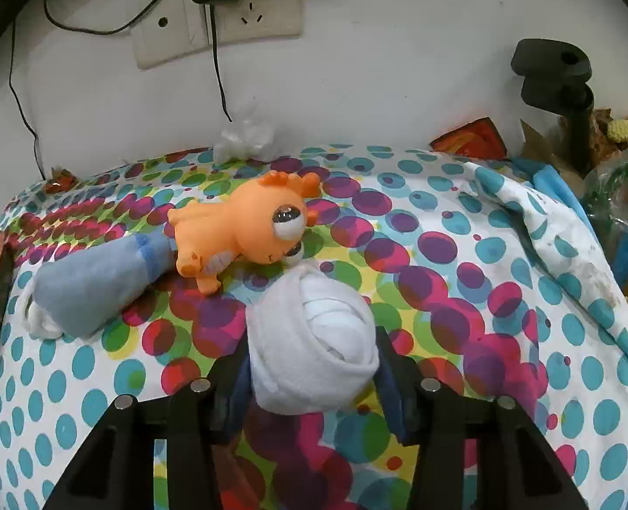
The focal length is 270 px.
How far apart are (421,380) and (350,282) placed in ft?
0.258

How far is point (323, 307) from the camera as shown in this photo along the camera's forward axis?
0.088 metres

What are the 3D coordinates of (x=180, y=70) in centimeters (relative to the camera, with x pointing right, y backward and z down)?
(-13.0, -19.6, -18.3)

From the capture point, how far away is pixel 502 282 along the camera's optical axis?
134 millimetres

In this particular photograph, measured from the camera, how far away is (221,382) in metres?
0.076

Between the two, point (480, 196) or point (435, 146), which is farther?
point (435, 146)

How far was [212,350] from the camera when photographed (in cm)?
12.4

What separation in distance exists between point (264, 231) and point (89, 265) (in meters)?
0.107

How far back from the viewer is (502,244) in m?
0.153

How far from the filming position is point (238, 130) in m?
0.221

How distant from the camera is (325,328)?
8.3 cm

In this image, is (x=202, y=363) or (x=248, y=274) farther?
(x=248, y=274)

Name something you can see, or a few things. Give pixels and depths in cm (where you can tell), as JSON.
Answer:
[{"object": "white rolled sock", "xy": [314, 338], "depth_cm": 8.0}, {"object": "black stand", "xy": [552, 80]}, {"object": "pale blue sock", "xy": [90, 288], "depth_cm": 11.2}, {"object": "orange toy animal", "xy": [245, 231], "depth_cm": 12.5}, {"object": "dotted tablecloth", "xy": [469, 318], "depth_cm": 12.8}]

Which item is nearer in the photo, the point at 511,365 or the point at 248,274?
the point at 511,365

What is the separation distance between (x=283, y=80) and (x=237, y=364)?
236mm

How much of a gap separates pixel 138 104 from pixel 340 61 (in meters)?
0.217

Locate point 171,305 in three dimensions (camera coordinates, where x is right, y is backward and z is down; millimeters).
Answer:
(-84, -142, 29)

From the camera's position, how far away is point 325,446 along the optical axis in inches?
3.65
